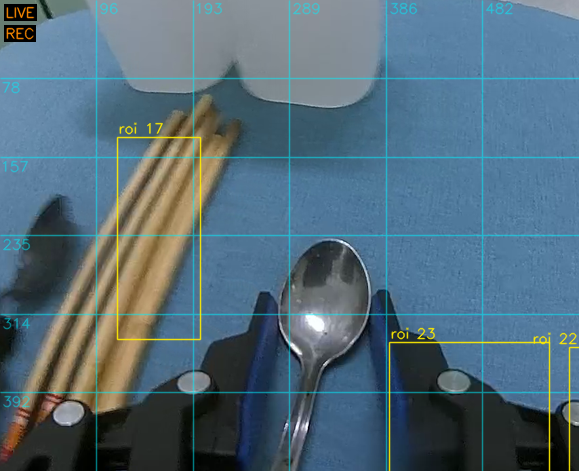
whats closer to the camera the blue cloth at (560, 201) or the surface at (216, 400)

the surface at (216, 400)

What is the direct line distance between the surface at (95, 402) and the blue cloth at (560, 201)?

It comes to 18.0 centimeters.

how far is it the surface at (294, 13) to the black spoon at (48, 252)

I'd say 12.6 centimeters.

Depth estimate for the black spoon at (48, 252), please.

It's roughly 12.8 centimeters from the lens.

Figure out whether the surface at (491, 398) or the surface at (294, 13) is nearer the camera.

The surface at (491, 398) is closer to the camera.

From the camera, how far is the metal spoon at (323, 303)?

About 12.3 centimeters from the camera.

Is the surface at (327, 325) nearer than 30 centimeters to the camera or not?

yes

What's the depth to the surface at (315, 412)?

It's about 11.2 centimeters away.

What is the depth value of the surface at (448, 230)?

The camera is 13.7 centimeters from the surface at (448, 230).

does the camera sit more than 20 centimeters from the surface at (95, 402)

no

